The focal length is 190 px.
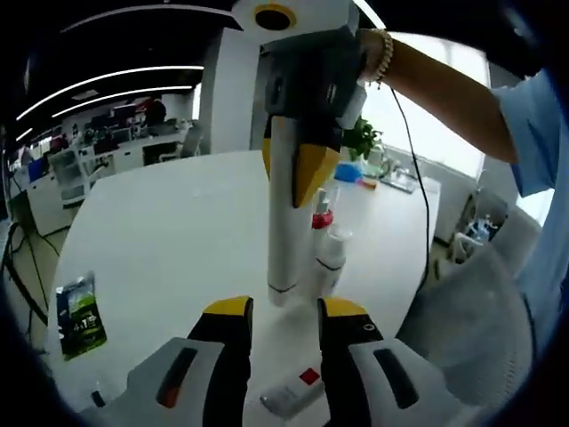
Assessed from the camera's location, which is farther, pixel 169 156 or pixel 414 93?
pixel 169 156

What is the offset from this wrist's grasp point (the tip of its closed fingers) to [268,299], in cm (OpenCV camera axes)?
(-2.5, 7.0, 12.2)

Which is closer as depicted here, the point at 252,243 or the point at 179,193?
the point at 252,243

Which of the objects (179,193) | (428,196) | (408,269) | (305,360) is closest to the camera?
(305,360)

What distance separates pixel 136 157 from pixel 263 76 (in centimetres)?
285.8

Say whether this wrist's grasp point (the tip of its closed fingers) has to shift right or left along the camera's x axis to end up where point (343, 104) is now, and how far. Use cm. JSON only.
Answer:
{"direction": "right", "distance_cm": 3.8}

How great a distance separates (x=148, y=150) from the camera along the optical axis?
186.8cm

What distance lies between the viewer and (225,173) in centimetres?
74.7

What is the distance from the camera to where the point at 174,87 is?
3.486m

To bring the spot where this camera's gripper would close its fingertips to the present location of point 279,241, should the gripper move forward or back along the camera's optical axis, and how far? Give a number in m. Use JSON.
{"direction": "forward", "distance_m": 0.026}

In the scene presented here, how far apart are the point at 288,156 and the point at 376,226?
0.428m

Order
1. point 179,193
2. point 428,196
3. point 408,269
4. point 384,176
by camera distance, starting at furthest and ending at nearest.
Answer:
point 384,176, point 428,196, point 179,193, point 408,269

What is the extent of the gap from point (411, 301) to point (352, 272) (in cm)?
12.3

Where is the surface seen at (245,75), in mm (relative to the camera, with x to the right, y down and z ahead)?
(-680, -2237, 2396)

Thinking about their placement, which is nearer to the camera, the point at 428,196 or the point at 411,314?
the point at 411,314

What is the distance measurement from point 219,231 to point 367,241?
329mm

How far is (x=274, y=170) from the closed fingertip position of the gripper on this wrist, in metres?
0.082

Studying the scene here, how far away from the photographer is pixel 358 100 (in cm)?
10.5

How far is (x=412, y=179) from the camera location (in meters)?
1.140

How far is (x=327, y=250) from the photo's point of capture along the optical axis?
0.661 ft

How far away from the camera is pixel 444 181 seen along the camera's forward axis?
5.244 ft

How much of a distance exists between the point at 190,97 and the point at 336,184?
526.1cm

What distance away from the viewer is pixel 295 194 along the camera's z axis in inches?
5.31

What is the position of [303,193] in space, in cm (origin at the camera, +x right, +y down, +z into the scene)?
(1.1, -1.4, 13.0)

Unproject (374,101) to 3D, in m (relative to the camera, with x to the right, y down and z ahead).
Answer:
(1.146, -1.477, 1.984)

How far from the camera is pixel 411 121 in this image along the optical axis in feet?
5.681

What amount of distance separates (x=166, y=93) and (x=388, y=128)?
5.108 meters
